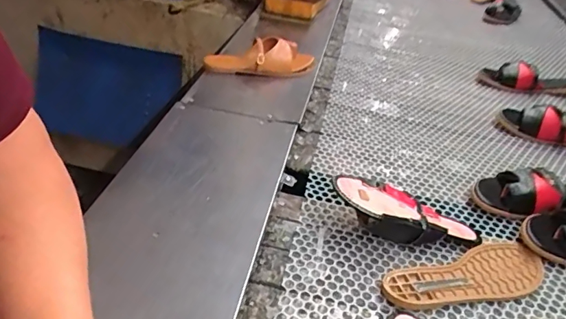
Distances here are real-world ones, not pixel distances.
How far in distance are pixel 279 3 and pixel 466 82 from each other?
53.3cm

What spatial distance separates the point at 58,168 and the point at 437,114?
918 mm

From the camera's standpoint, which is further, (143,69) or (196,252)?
(143,69)

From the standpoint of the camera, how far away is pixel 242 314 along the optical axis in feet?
1.866

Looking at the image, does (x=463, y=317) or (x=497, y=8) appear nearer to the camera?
(x=463, y=317)

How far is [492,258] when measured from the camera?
69.6 cm

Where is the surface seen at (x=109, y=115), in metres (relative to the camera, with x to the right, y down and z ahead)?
(-0.600, -0.151, 1.639)

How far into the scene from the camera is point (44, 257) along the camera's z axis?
298 millimetres

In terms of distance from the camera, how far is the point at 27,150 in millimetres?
327

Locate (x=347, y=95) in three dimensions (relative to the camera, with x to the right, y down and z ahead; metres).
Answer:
(0.148, -0.148, 1.089)

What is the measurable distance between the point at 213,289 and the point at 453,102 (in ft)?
2.733

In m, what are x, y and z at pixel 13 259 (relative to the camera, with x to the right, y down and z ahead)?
(-0.164, 0.061, 0.289)

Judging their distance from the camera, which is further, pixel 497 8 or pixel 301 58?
pixel 497 8

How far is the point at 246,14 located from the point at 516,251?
3.437 ft

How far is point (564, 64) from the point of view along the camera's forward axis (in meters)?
1.298

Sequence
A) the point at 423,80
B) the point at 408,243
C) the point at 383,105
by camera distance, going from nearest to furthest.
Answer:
the point at 408,243
the point at 383,105
the point at 423,80

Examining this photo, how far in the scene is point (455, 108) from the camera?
1.139 metres

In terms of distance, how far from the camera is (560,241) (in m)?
0.703

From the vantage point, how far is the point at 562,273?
68.6 centimetres

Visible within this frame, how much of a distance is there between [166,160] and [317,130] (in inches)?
12.35

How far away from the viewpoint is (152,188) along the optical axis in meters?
0.713

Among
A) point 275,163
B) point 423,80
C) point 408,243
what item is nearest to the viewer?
point 408,243

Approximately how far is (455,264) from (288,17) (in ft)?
2.835
